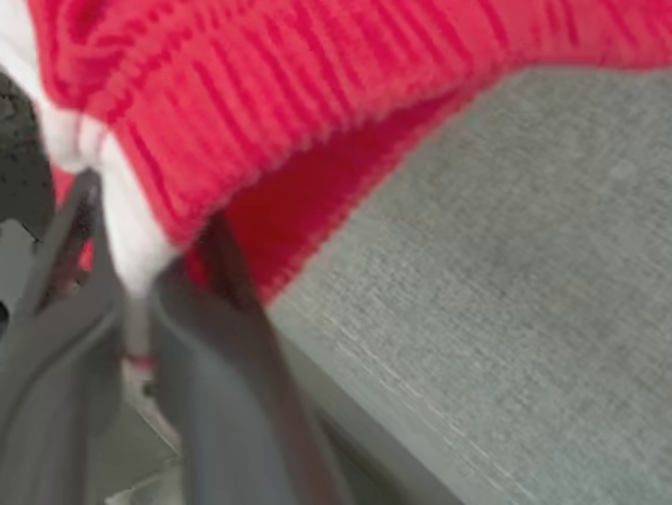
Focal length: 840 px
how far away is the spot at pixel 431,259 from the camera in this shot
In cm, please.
Looks like 20.0 centimetres.
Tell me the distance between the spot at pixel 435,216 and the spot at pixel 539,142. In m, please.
The distance is about 0.026 metres.
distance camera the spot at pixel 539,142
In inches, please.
Its depth is about 7.4 inches.
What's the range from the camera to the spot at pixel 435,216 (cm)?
I'd estimate 19.8 centimetres.
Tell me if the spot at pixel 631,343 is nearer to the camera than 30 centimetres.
yep
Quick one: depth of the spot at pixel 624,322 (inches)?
Maybe 7.4 inches.
